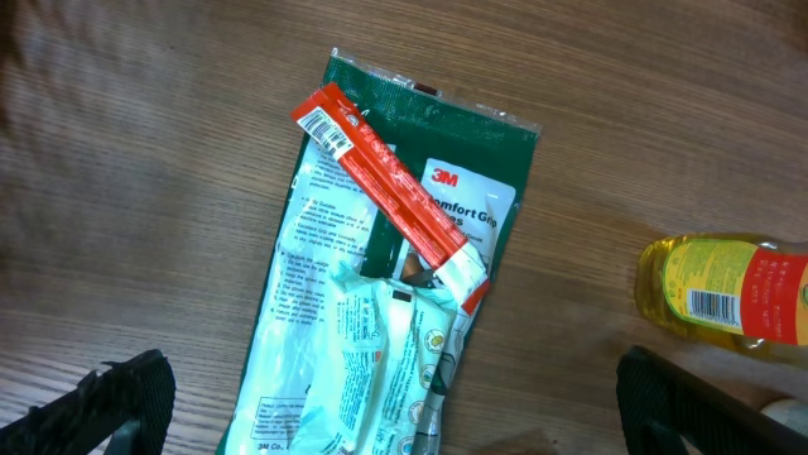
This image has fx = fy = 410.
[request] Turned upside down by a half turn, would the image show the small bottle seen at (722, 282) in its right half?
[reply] no
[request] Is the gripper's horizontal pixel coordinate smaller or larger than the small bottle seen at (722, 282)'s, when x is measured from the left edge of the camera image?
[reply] smaller
